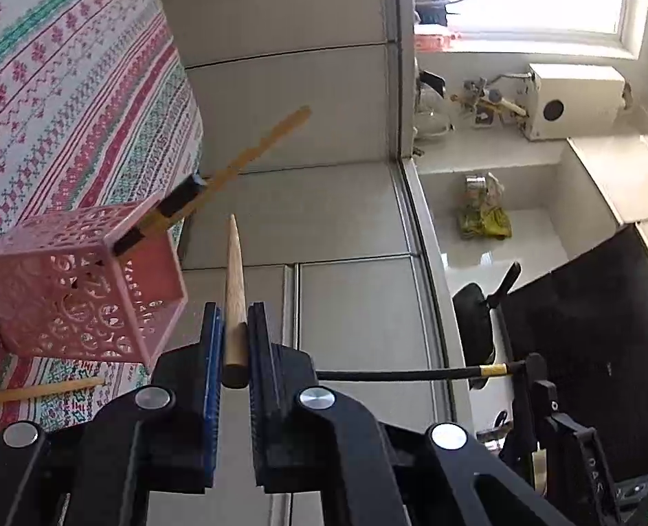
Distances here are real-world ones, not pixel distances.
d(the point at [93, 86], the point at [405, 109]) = 1.014 m
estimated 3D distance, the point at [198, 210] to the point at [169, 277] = 1.067 m
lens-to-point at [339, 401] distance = 0.078 m
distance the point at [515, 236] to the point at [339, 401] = 1.925 m
